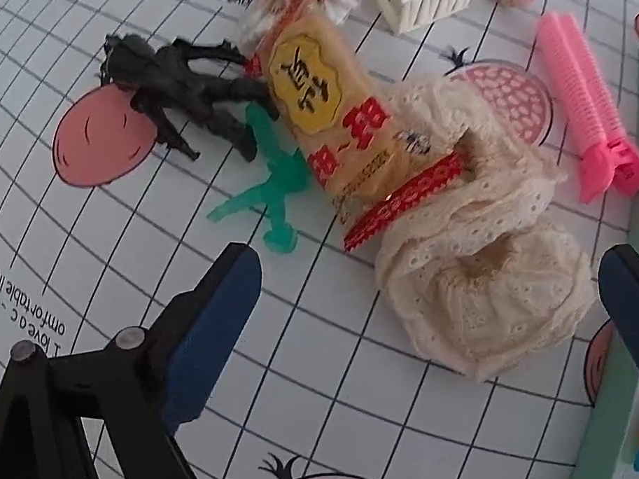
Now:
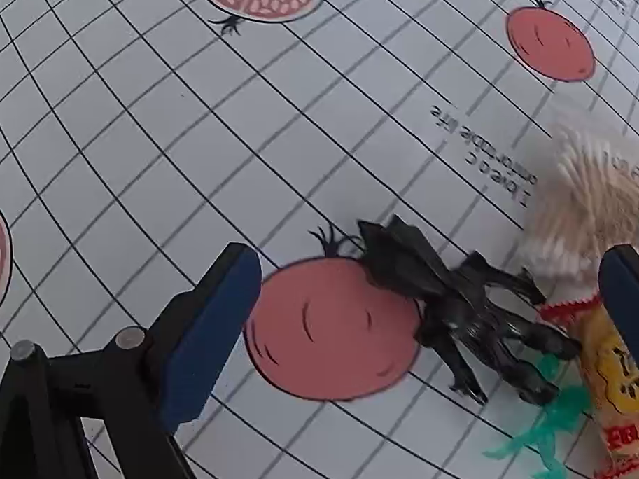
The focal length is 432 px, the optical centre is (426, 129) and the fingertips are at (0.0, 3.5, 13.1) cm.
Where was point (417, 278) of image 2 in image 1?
[126, 62]
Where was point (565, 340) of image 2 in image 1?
[258, 84]
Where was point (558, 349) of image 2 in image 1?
[248, 92]
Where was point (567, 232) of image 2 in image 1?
[264, 1]
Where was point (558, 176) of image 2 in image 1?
out of view
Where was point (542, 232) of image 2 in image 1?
[247, 13]
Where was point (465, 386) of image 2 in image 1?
[172, 142]
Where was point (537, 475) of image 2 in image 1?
[263, 239]
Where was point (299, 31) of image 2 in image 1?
out of view
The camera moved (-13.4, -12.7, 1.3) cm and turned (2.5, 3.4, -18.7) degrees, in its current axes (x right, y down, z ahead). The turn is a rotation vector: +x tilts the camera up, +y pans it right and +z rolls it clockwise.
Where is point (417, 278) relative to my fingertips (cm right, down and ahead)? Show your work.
Same point in image 1: (126, 62)
Lens distortion: too large to triangulate
Estimated depth ~ 15.2 cm
Right of the camera ~ -0.3 cm
Down from the camera ~ 5.5 cm
Offset = (right, down, depth) - fingertips = (-0.3, 5.5, 15.2) - (0.0, 3.5, 13.1) = (-0.3, 2.0, 2.1) cm
Between the fingers? no
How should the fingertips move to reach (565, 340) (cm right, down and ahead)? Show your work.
Same point in image 1: (258, 84)
Lens distortion: too large to triangulate
Estimated depth ~ 16.2 cm
Right of the camera ~ 6.0 cm
Down from the camera ~ 9.0 cm
Offset = (right, down, depth) - fingertips = (6.0, 9.0, 16.2) - (0.0, 3.5, 13.1) = (6.0, 5.5, 3.1) cm
Between the fingers? no
